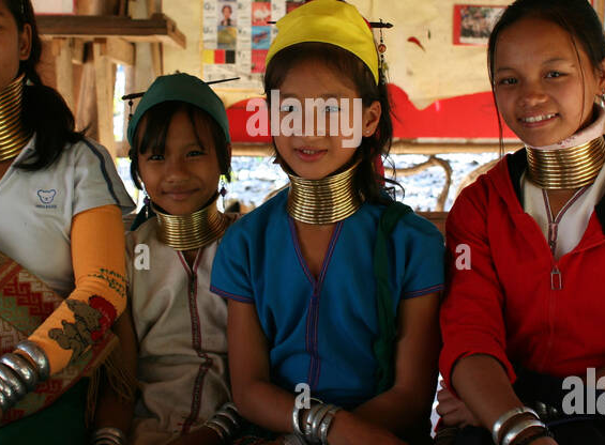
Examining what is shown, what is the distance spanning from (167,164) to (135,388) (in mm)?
561

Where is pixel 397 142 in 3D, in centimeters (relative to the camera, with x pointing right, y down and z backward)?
(60, -51, -522)

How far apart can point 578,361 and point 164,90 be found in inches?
46.9

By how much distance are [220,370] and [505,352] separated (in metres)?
0.70

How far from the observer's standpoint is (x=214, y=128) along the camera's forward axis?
86.3 inches

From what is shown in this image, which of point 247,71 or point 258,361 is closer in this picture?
point 258,361

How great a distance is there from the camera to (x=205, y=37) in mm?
5136

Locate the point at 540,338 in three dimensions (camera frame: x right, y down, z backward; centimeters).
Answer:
(52, 25, -182)

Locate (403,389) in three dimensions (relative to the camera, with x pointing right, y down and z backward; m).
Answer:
(0.22, 0.36, -1.82)

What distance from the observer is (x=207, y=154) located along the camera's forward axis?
216 cm

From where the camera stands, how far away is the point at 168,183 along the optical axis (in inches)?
83.1

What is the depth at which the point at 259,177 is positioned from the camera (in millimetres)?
7439

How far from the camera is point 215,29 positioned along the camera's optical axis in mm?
5132

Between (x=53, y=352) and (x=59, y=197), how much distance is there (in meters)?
0.41

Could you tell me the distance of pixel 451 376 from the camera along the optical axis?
1.72 metres

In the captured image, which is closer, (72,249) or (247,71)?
(72,249)

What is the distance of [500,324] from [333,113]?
0.60 metres

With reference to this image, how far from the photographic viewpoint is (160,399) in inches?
80.5

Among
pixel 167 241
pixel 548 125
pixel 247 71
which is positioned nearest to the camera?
pixel 548 125

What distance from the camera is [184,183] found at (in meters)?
2.11

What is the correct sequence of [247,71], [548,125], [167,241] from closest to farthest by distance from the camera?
[548,125] → [167,241] → [247,71]

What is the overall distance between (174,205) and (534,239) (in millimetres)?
897
